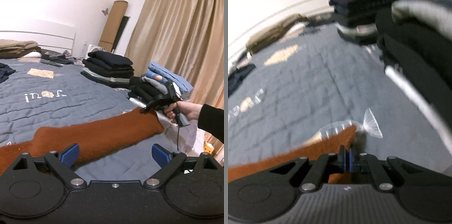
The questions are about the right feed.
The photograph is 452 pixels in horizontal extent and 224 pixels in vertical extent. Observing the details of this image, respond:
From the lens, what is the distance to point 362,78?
0.883ft

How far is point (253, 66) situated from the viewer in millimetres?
656

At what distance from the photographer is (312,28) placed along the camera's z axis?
0.884 metres

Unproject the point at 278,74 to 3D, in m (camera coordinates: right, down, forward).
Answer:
(-0.225, -0.137, 0.433)

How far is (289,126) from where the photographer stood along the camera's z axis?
24.0 centimetres

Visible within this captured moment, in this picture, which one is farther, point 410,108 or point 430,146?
point 410,108

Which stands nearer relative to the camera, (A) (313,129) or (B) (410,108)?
(B) (410,108)

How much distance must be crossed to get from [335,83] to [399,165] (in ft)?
0.769

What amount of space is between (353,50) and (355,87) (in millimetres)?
174

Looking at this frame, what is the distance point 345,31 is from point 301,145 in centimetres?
41.8

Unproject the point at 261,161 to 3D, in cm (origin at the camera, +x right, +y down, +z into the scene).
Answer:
(-14.0, 8.4, 19.3)

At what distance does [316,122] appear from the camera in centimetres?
22.7

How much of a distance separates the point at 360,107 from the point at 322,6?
59.36 inches

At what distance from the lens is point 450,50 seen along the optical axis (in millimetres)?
89

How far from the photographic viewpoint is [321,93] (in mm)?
275

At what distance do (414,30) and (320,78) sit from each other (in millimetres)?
235

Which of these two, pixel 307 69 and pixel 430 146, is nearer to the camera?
pixel 430 146

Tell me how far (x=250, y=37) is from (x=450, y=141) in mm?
1589

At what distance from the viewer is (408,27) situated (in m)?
0.138

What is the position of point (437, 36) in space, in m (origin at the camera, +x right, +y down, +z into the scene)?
(0.106, -0.085, 0.098)

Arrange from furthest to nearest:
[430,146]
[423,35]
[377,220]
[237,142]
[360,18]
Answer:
1. [360,18]
2. [237,142]
3. [430,146]
4. [423,35]
5. [377,220]

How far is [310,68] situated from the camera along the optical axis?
0.370 meters

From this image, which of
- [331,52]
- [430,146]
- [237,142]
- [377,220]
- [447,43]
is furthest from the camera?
[331,52]
